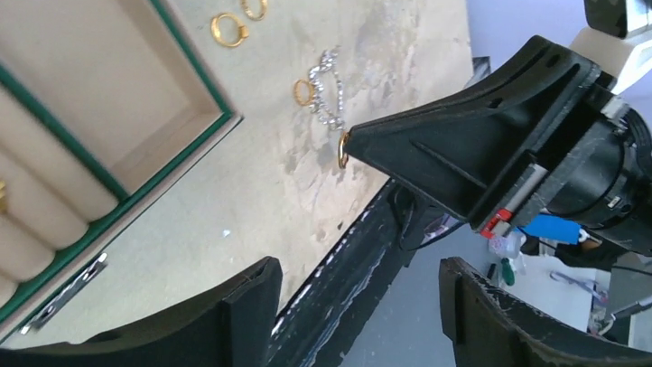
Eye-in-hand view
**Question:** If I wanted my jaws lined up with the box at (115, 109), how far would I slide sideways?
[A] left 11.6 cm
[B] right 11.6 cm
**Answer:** A

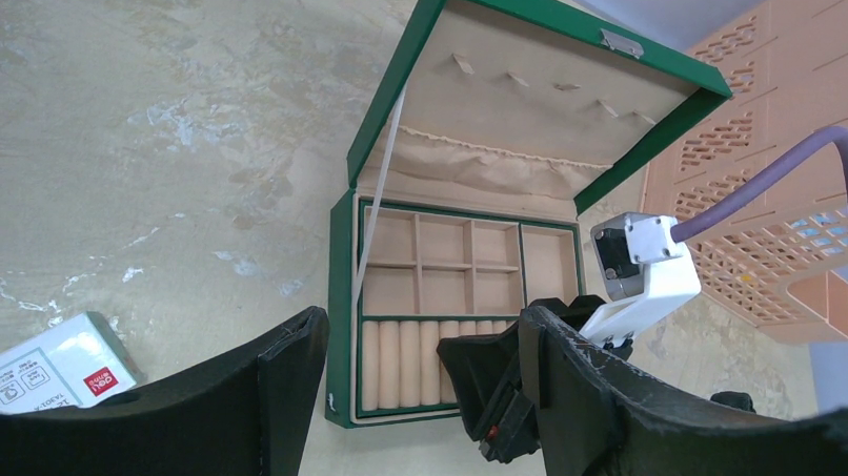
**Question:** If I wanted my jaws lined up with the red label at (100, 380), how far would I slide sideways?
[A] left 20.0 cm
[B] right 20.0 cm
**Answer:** A

